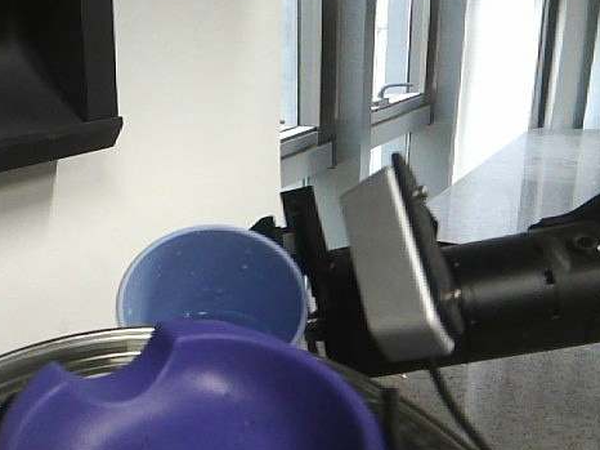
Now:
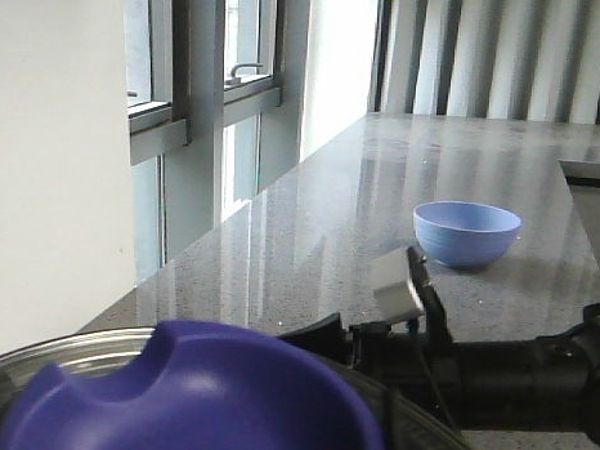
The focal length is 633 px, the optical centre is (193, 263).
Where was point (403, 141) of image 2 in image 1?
[571, 160]
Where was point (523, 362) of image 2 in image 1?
moved
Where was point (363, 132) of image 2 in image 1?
[524, 150]
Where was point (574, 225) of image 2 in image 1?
out of view
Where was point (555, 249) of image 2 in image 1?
out of view
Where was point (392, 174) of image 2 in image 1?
[556, 196]
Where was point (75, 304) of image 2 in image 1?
hidden
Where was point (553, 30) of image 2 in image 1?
out of view
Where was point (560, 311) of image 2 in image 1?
out of view
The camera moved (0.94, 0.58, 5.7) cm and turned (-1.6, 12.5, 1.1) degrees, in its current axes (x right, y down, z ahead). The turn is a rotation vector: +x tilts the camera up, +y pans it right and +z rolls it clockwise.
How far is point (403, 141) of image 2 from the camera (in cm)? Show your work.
Same point in image 1: (571, 160)
Lens distortion: small
Corrected for the turn = (571, 160) rotated by (1.6, -12.5, -1.1) degrees = (402, 147)
Disparity in y = 147 - 141 = 6 px, too small to triangulate
Depth: about 187.8 cm
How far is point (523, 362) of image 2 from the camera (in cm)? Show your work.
Same point in image 1: it moved, so can't triangulate
Depth: about 39.0 cm
